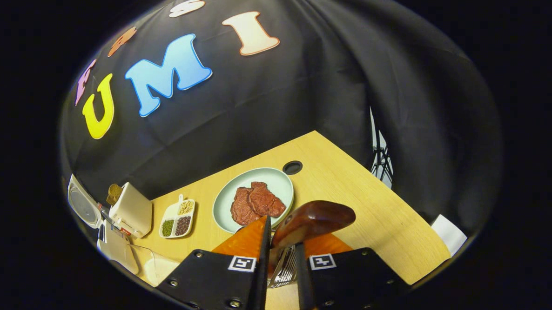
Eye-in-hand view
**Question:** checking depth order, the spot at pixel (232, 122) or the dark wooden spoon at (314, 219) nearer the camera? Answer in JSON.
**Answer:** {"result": "dark wooden spoon at (314, 219)"}

